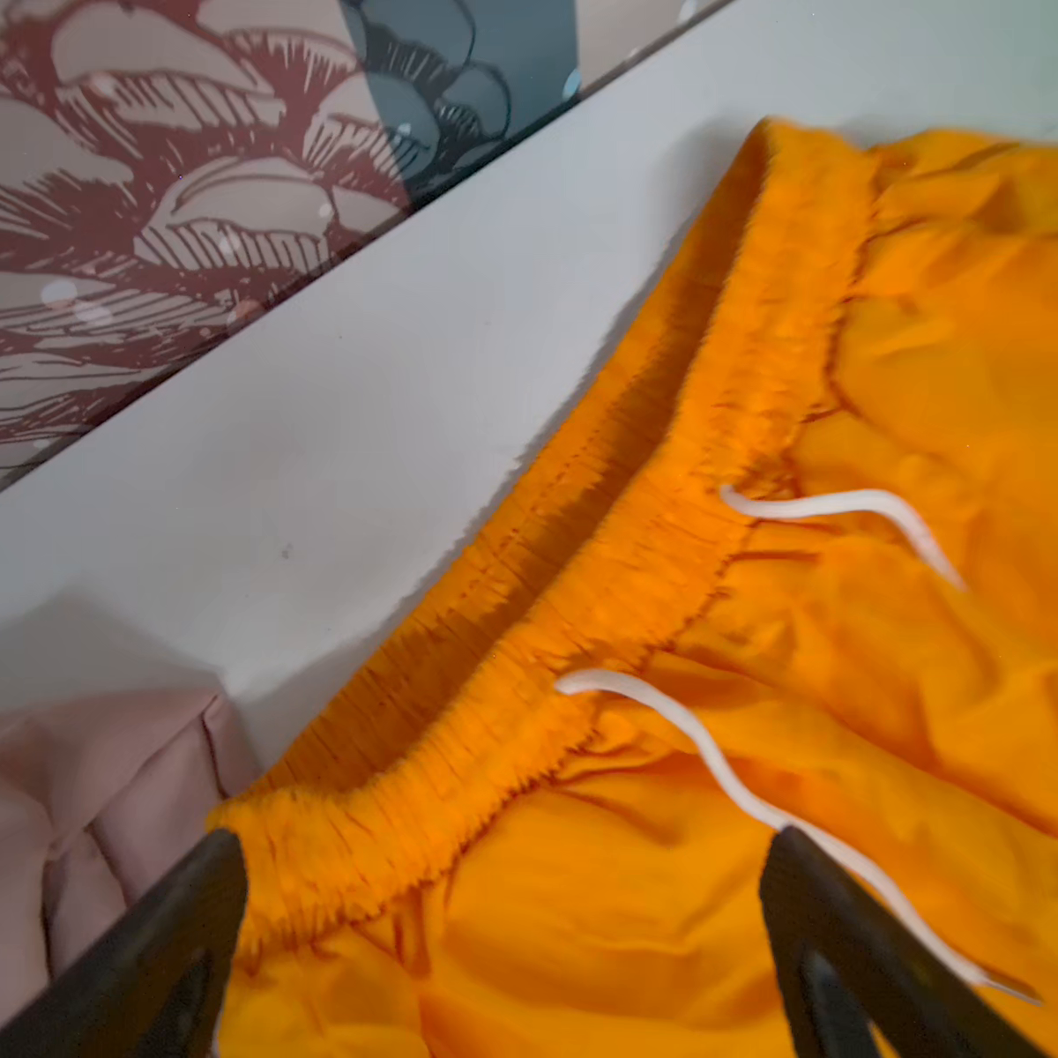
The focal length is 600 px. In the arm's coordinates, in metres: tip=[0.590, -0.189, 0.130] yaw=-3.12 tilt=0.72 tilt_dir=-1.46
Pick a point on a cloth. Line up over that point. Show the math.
Cloth: at (1036, 339)
Spot straight below the gripper: (518, 774)
Offset right in the image ≈ 0.168 m
Offset up in the image ≈ 0.122 m
Image right, in the arm's axes = (cos(yaw), sin(yaw)) = (cos(-3.12), sin(-3.12)) = (-1.000, -0.022)
Image up, in the arm's axes = (-sin(yaw), cos(yaw)) = (0.022, -1.000)
Move = offset right * image right + offset up * image up = 0.168 * (-1.000, -0.022) + 0.122 * (0.022, -1.000) = (-0.165, -0.126) m
Target = tip + move = (0.590, -0.189) + (-0.165, -0.126) = (0.425, -0.315) m
Distance to move = sqrt((-0.165)^2 + (-0.126)^2) = 0.208 m
Lined up to begin with (within 0.02 m)? 0.208 >= 0.02, so no
